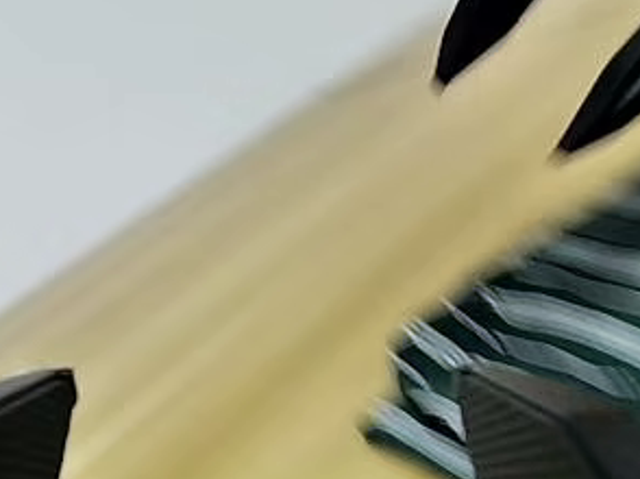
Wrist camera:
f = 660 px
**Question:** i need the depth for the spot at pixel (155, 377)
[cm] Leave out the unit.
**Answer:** 42.0

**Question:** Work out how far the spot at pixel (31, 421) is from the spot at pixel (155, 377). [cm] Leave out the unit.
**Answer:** 35.7

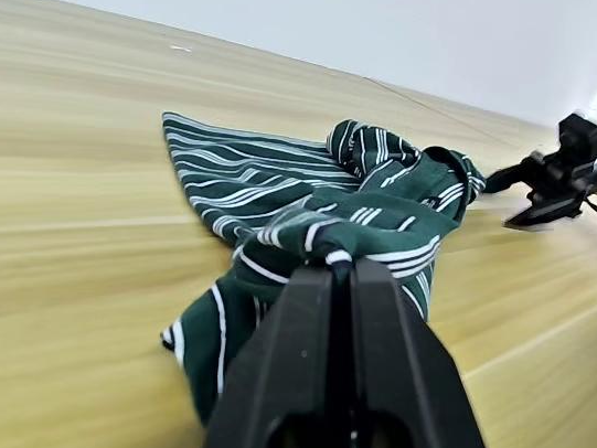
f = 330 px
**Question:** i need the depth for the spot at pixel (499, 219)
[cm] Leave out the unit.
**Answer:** 34.0

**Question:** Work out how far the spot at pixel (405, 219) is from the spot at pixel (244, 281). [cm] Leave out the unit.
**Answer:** 10.8

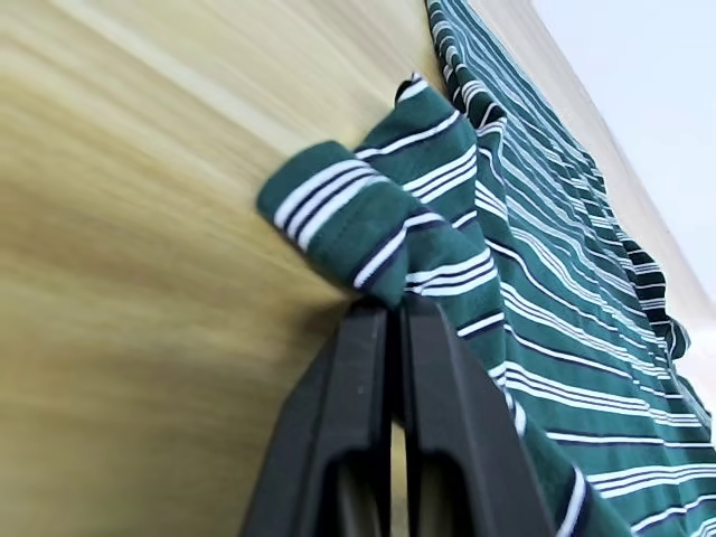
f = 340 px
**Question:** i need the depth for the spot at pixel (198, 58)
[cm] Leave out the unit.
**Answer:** 8.7

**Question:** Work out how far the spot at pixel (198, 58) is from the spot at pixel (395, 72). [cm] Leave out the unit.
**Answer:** 10.7

